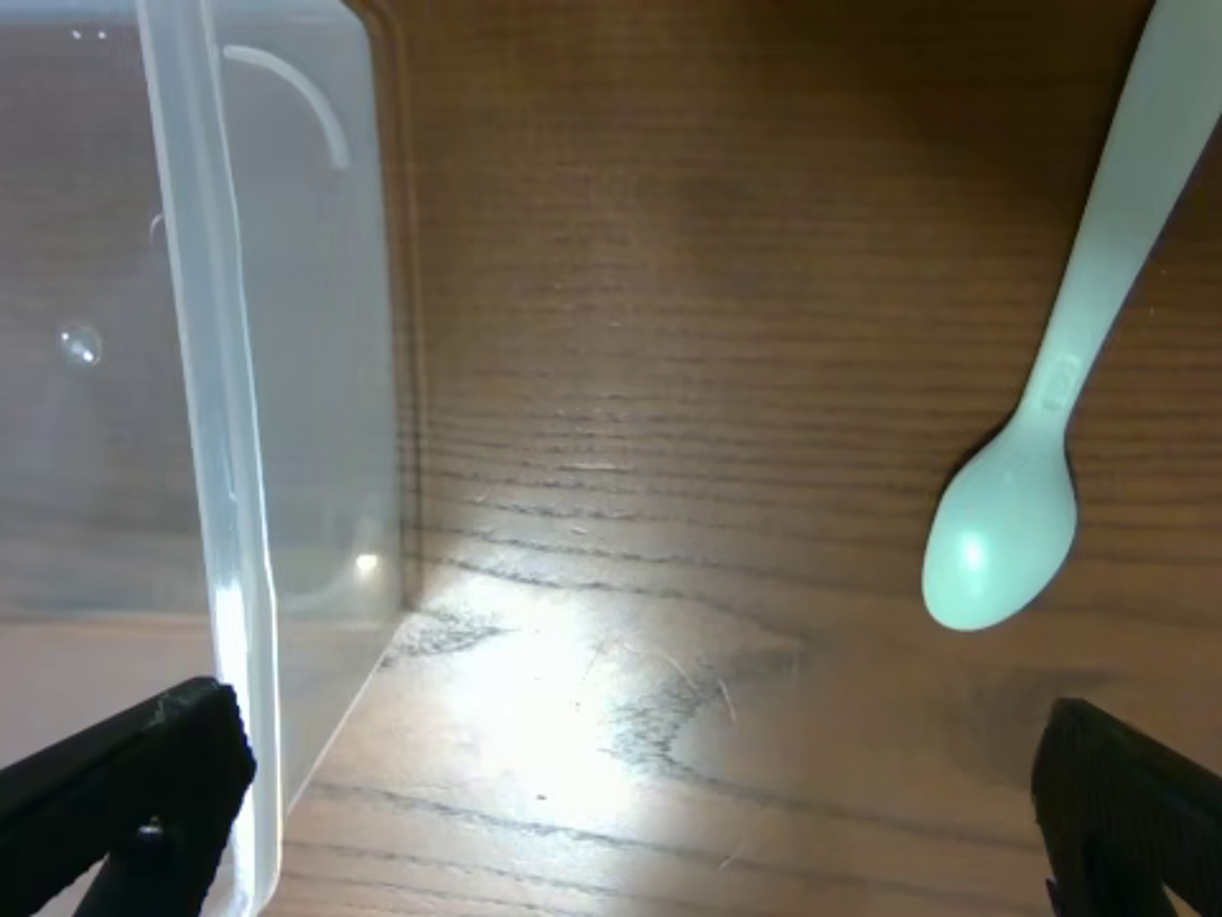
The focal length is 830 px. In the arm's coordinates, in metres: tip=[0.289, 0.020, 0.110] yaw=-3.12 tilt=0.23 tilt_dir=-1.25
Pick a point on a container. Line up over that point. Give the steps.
Container: pixel (113, 192)
Spot straight below the gripper: (663, 490)
Error right in the picture: about -0.140 m
Error up in the picture: about 0.075 m
Picture right, in the arm's axes = (cos(yaw), sin(yaw)) = (cos(-3.12), sin(-3.12)) = (-1.000, -0.022)
Picture up, in the arm's axes = (-sin(yaw), cos(yaw)) = (0.022, -1.000)
Move = error right * picture right + error up * picture up = -0.140 * (-1.000, -0.022) + 0.075 * (0.022, -1.000) = (0.142, -0.072) m
New position = tip + move = (0.289, 0.020) + (0.142, -0.072) = (0.431, -0.052) m
Distance to move = sqrt(0.142^2 + (-0.072)^2) = 0.159 m
Lined up before moving (within 0.02 m)? 0.159 >= 0.02, so no
